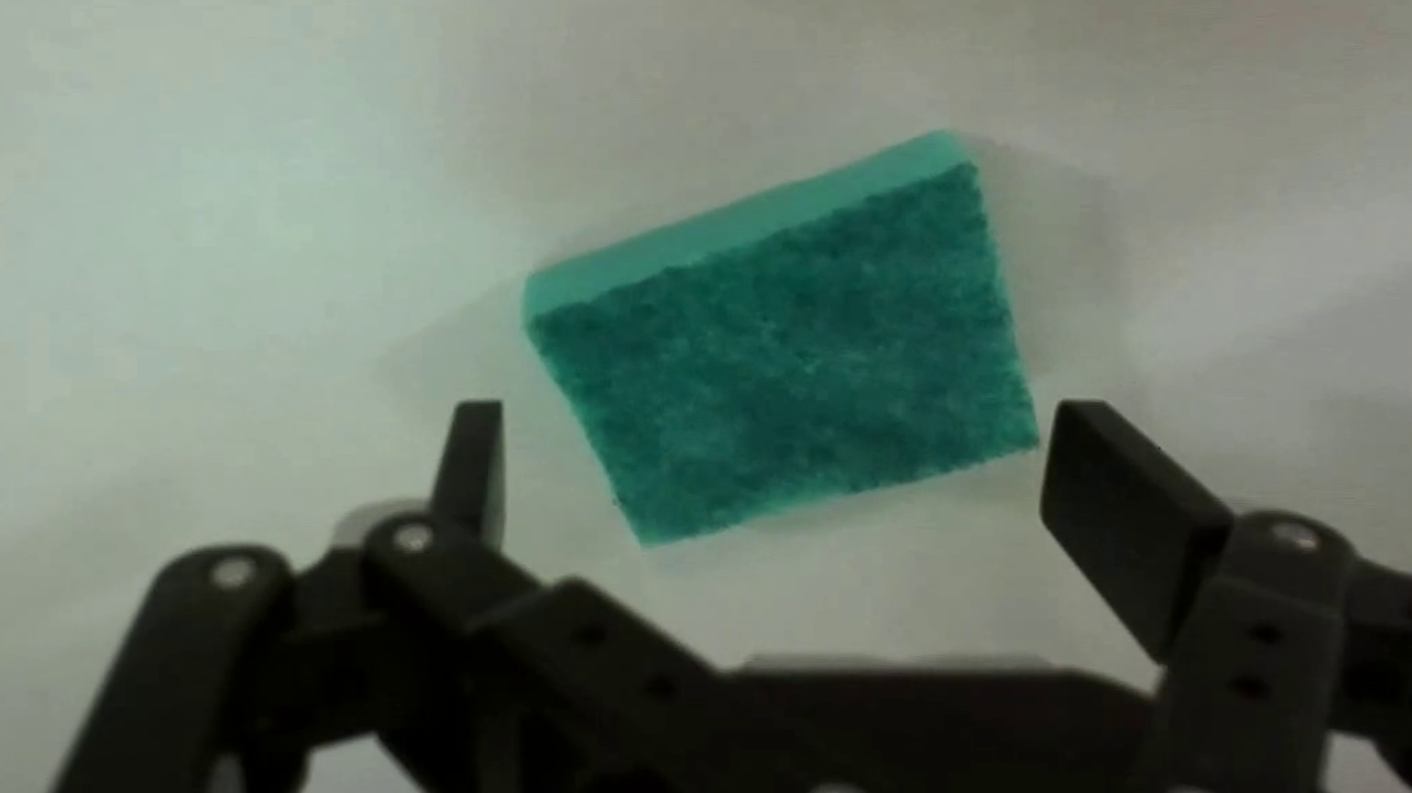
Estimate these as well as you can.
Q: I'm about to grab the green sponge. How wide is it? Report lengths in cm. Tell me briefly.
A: 8.2 cm wide.
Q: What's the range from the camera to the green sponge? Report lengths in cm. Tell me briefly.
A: Close to 18.7 cm.
